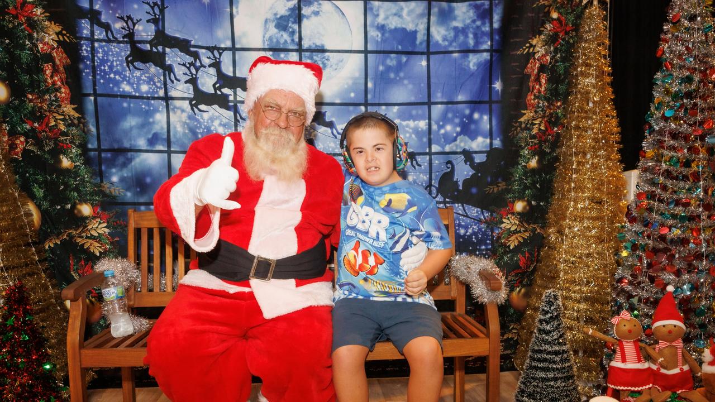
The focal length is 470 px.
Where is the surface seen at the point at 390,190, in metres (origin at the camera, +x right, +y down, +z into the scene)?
(0.17, -0.06, 2.40)

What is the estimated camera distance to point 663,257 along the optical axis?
8.46 ft

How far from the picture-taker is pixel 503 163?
3240mm

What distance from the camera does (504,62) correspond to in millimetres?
3166

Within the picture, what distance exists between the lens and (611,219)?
3023 mm

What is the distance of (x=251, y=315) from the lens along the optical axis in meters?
2.17

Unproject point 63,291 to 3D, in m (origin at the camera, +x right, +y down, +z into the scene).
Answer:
(-1.39, 0.43, 2.22)

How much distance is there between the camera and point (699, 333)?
8.50 ft

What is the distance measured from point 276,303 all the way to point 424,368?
0.72 metres

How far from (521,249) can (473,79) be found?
123 centimetres

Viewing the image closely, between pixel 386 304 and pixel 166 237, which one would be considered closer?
pixel 386 304

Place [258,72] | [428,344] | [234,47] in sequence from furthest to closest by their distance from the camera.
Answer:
[234,47]
[258,72]
[428,344]

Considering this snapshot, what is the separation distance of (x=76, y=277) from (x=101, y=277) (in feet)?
2.24

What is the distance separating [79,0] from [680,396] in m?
4.04

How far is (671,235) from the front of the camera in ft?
8.36

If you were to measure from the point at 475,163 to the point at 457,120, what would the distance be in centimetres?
32

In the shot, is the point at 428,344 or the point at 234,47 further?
the point at 234,47

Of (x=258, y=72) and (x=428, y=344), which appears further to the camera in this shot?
(x=258, y=72)

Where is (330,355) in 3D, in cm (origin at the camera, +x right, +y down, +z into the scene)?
(-12, 70, 210)

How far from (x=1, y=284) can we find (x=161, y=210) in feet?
4.35

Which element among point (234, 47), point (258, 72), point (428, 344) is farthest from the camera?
point (234, 47)

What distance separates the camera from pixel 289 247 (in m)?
2.31

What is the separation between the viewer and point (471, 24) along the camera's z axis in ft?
10.3
